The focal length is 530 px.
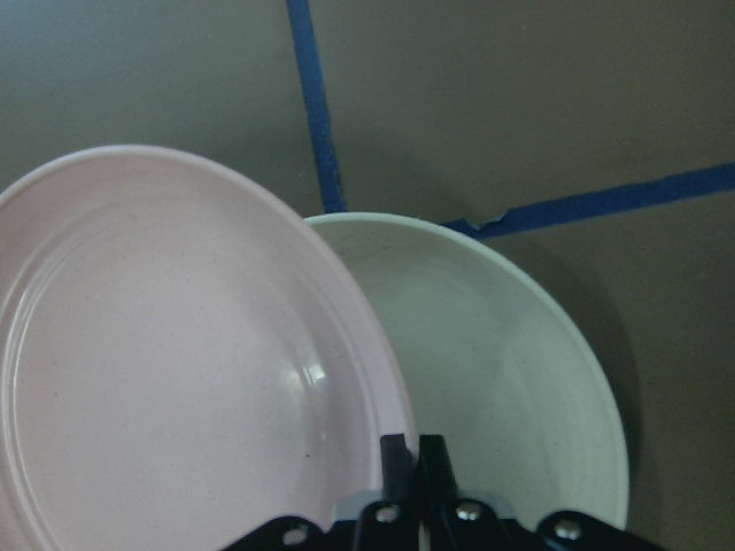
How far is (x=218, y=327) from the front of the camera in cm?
18.3

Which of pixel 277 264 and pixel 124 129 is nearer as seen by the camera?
pixel 277 264

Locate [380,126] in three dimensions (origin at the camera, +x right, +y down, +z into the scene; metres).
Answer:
(0.004, -0.064, 0.226)

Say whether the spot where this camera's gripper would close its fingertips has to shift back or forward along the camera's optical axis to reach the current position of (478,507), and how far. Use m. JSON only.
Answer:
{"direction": "back", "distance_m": 0.046}

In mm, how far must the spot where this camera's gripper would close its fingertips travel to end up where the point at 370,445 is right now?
16

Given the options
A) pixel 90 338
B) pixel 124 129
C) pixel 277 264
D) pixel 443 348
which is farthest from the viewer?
pixel 124 129

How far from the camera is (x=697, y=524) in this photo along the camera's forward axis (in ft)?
0.682

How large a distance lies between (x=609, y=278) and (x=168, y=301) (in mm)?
166

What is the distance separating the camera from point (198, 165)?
162 mm

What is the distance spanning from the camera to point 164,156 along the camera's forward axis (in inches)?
6.44

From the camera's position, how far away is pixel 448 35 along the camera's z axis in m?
0.217

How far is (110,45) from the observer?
0.253 metres

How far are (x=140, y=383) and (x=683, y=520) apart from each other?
0.703 feet

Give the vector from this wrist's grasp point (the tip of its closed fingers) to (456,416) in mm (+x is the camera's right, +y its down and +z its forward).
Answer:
(23, -1, 58)

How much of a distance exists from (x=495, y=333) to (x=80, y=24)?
0.243 metres

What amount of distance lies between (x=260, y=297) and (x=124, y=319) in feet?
0.174

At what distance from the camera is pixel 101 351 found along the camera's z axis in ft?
0.634

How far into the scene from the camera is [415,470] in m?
0.139

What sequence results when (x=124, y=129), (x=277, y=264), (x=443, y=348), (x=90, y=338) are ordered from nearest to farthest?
(x=277, y=264) < (x=90, y=338) < (x=443, y=348) < (x=124, y=129)

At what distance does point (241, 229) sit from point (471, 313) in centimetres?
9.4

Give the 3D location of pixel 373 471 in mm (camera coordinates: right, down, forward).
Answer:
(1, 61, 169)

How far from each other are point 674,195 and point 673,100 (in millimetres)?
36

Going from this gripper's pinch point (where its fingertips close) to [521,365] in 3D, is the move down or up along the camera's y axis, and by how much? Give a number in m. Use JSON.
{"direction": "up", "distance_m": 0.023}

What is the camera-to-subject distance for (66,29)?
0.848 ft

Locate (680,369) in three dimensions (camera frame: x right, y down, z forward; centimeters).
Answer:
(12.0, 3.5, 20.6)

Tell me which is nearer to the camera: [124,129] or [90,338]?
[90,338]

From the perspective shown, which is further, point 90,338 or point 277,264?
point 90,338
